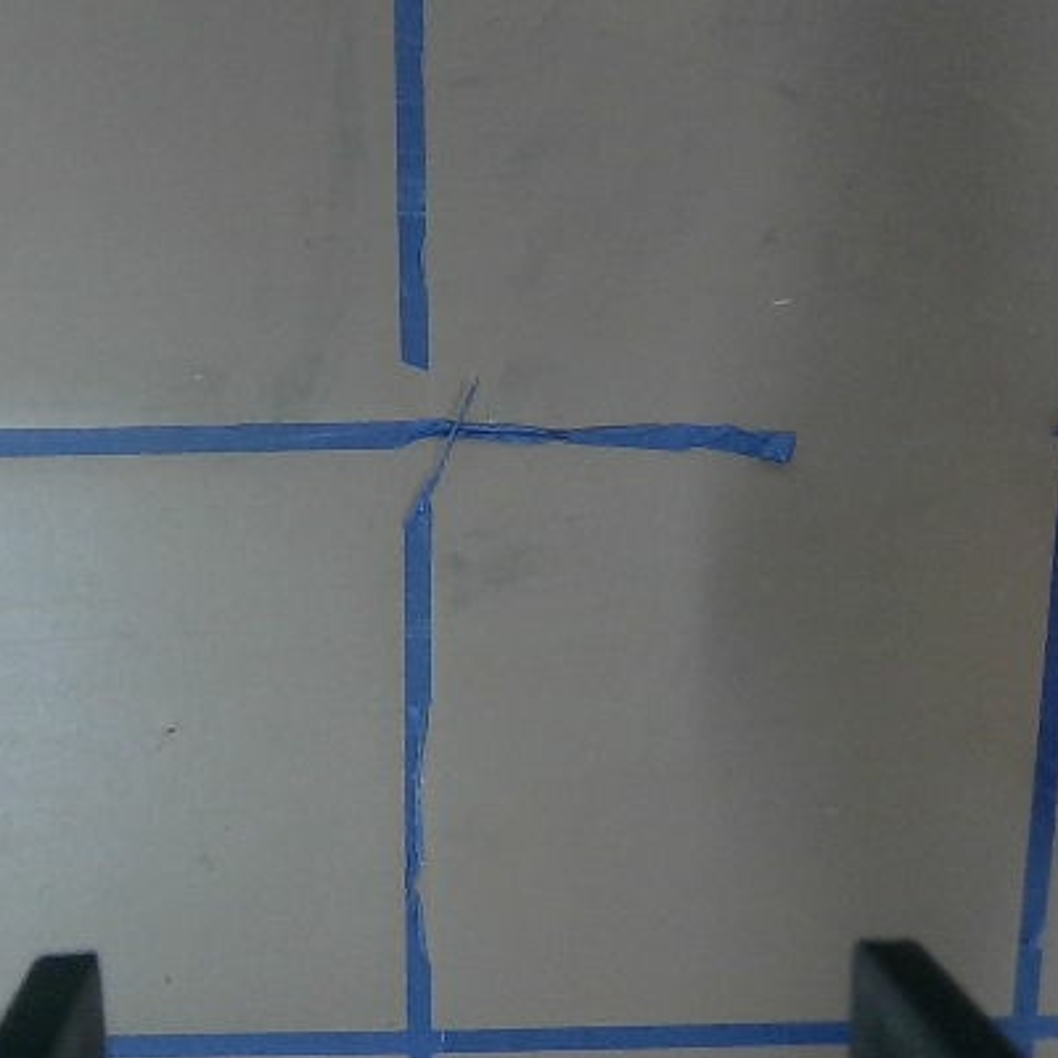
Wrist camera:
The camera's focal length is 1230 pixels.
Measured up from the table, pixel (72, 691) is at 0.0 inches.
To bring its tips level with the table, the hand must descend 11.3 inches.
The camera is 17.1 inches above the table.
